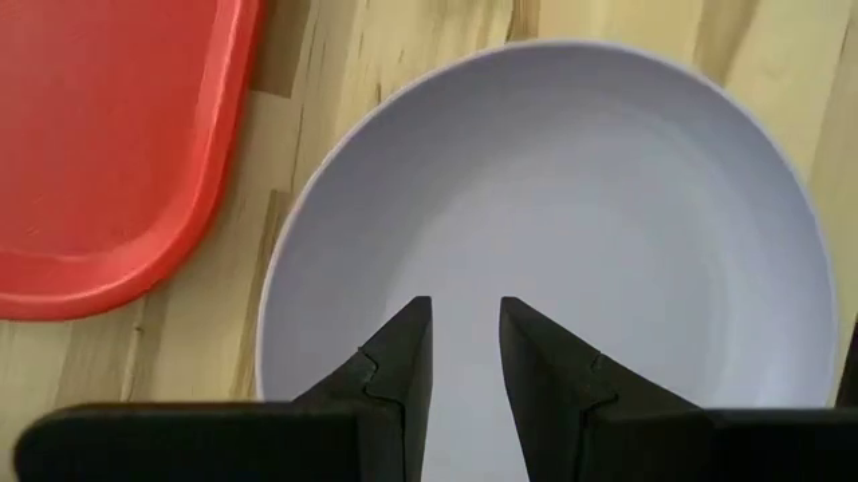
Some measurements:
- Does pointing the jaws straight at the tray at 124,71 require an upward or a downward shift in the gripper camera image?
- up
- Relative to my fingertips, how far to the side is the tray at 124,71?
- 5.4 inches left
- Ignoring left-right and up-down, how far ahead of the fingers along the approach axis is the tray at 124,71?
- 3.8 inches
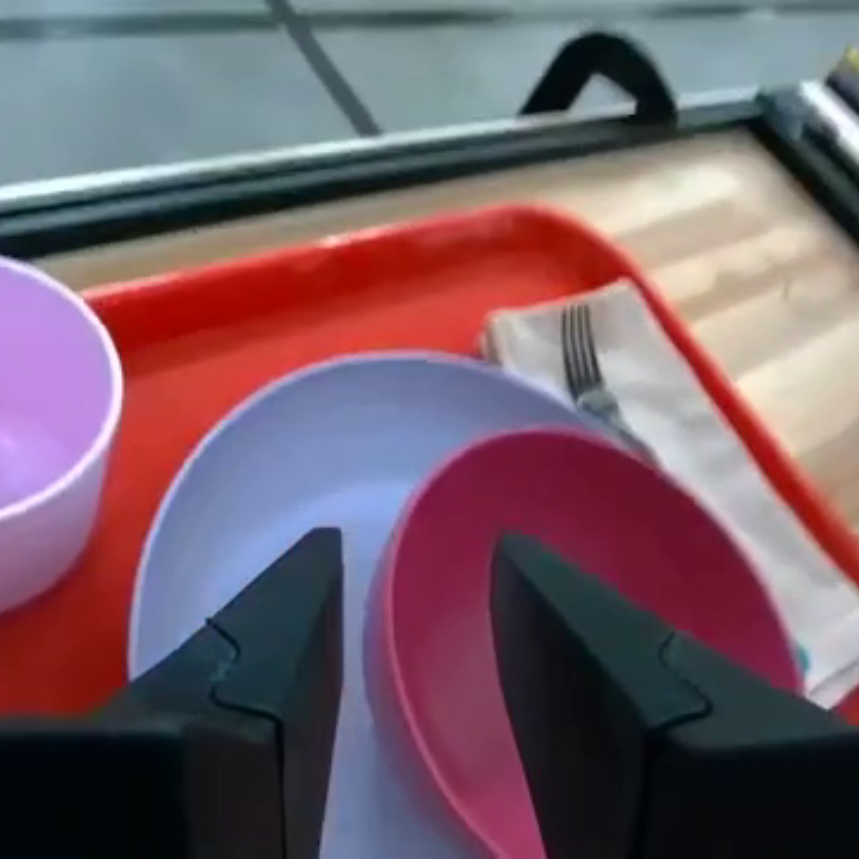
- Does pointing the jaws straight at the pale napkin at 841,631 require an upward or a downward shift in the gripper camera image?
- down
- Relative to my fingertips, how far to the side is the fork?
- 4.3 inches right
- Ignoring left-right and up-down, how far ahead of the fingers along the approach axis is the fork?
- 12.0 inches
